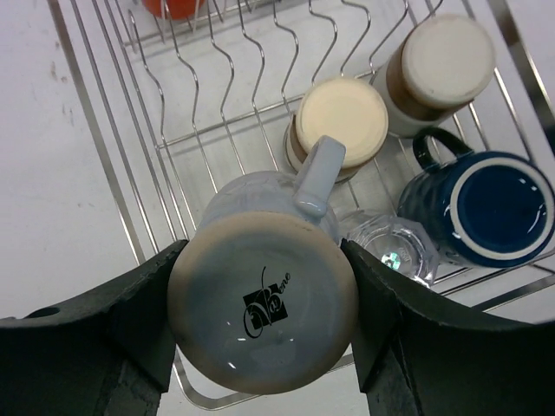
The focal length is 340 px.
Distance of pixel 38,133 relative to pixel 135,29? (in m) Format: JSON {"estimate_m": 0.147}
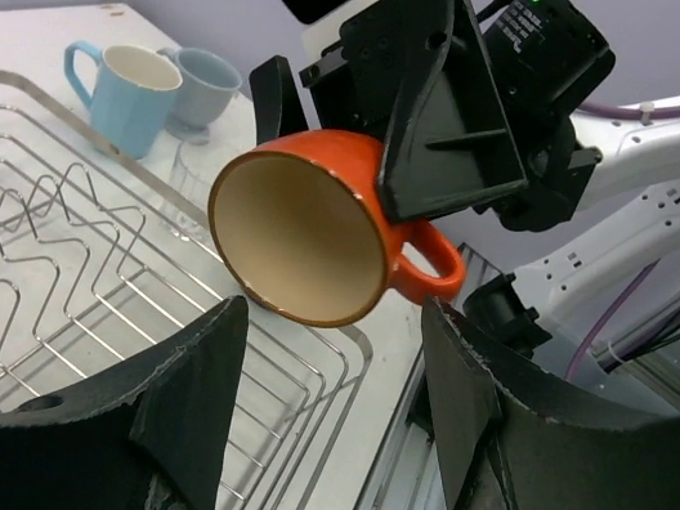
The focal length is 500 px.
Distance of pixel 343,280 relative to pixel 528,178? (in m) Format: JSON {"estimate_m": 0.195}
